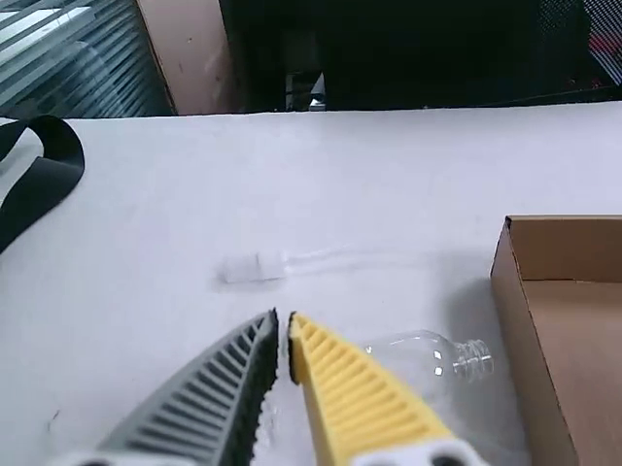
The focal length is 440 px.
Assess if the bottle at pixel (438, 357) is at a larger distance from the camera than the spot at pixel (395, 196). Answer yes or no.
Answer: no
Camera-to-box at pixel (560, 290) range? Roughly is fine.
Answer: approx. 10 inches
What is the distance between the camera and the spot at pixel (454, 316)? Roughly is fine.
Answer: approx. 10 inches
